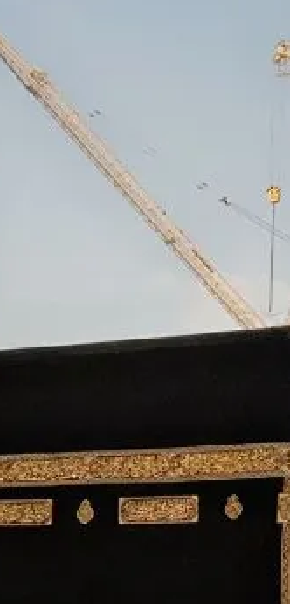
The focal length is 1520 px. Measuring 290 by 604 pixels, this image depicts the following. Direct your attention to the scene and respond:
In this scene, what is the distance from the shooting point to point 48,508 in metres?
16.1

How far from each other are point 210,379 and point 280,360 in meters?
0.83

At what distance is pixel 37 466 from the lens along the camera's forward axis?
1635cm

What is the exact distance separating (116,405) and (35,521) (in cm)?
150

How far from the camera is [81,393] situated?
53.6 ft

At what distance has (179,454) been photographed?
15705mm

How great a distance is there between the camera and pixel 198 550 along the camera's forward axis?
1521 cm

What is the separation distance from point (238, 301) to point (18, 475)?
38.6 m

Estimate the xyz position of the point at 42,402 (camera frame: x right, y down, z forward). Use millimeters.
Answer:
(-1111, 1090, 16546)

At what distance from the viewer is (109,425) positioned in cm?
1615

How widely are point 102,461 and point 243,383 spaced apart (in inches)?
69.4

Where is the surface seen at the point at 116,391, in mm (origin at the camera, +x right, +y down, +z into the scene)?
(-305, 954, 16188)

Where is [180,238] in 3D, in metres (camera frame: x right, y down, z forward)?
(1.27, -2.26, 55.04)

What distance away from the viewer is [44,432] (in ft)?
54.0

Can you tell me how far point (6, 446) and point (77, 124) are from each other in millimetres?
40526

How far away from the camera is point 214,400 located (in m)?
15.7

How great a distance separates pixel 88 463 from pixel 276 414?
7.07ft

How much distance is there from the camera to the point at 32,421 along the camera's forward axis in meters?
16.6
